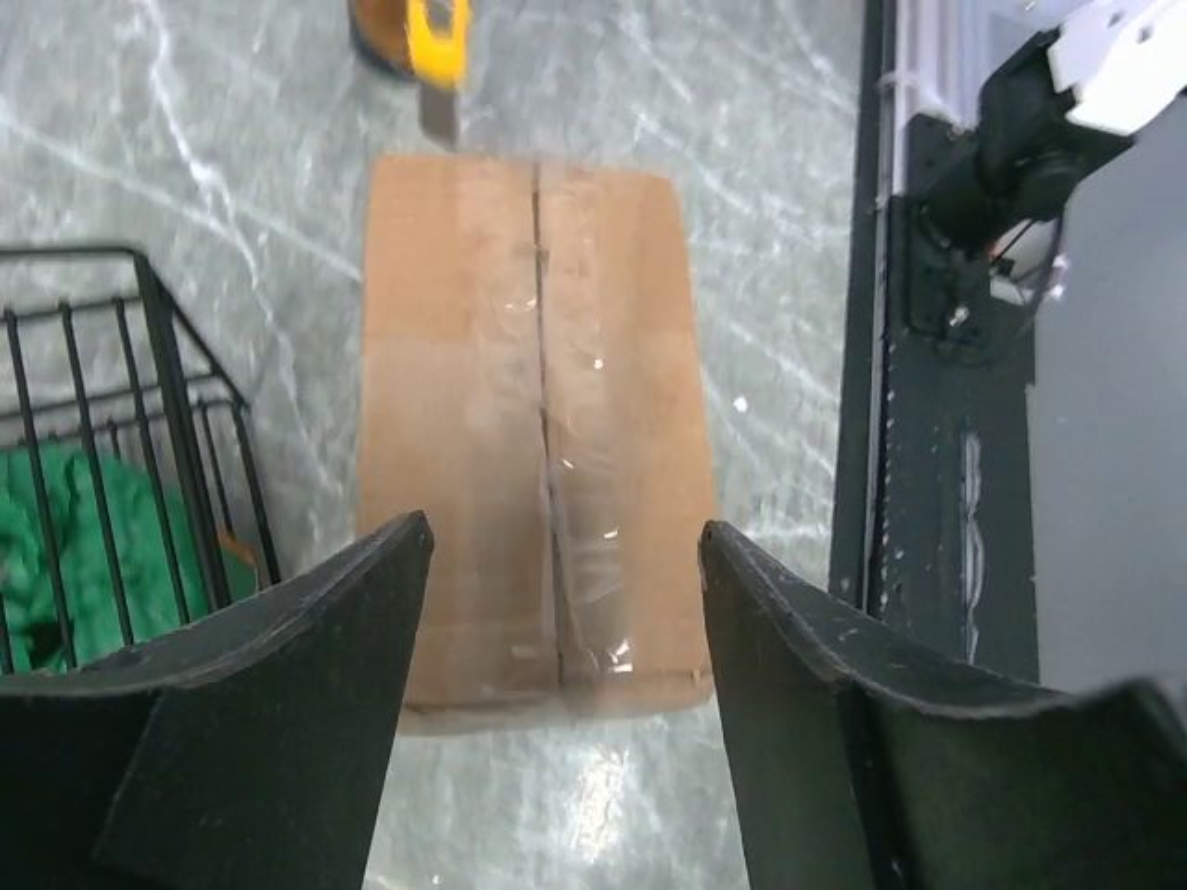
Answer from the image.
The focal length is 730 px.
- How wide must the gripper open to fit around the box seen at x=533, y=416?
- Approximately 9.8 centimetres.
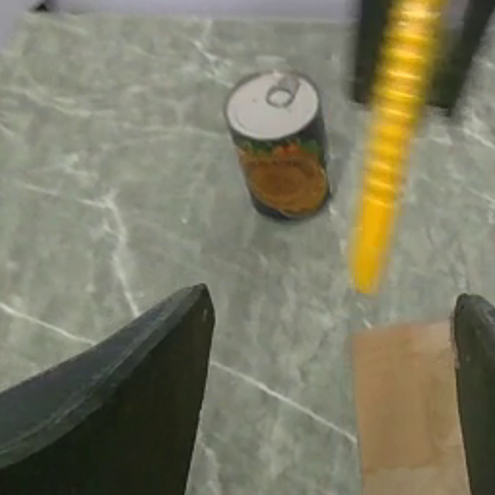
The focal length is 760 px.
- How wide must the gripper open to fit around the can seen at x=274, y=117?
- Approximately 6.8 centimetres.
